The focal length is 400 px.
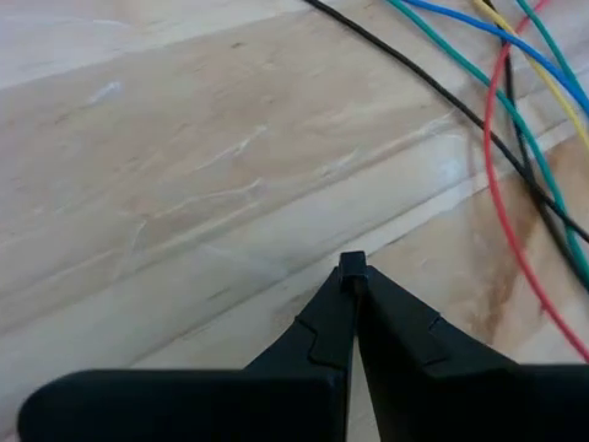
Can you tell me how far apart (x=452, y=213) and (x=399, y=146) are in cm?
2.8

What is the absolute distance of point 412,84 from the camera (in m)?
0.144

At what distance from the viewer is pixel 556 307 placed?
120mm

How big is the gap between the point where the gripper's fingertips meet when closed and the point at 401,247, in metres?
0.018

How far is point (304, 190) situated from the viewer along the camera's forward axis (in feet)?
0.396

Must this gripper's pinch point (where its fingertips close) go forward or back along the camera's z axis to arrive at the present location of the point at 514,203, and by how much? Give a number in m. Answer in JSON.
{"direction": "forward", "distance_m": 0.024}

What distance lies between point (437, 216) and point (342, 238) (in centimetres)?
3.3

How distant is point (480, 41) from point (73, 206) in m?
0.162

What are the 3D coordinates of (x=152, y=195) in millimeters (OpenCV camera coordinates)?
(-39, -7, 113)

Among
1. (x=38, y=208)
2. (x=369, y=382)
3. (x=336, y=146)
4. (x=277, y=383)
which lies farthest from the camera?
(x=336, y=146)

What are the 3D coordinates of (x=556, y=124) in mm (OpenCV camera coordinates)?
(105, -39, 148)

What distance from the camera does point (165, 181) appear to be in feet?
0.379

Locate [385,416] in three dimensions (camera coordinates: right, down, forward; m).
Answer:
(0.017, 0.037, 0.074)

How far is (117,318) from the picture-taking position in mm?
101

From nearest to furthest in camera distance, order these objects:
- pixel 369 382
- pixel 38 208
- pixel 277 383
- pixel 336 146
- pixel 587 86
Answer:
pixel 277 383 < pixel 369 382 < pixel 38 208 < pixel 336 146 < pixel 587 86

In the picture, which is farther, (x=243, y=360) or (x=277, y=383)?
(x=243, y=360)

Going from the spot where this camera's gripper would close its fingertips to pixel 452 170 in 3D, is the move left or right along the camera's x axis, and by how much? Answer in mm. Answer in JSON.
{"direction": "right", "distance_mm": 34}

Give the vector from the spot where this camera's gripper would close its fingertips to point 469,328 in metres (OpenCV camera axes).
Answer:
(0.031, 0.015, 0.004)

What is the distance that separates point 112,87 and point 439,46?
0.398 ft

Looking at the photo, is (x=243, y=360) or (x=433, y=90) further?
(x=433, y=90)

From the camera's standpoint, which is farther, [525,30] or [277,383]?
[525,30]

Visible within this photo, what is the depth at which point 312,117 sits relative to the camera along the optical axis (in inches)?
5.15

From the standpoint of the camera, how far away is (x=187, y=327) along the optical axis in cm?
10.2

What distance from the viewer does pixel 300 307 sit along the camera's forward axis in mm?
108

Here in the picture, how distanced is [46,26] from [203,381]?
138mm

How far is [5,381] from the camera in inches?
3.69
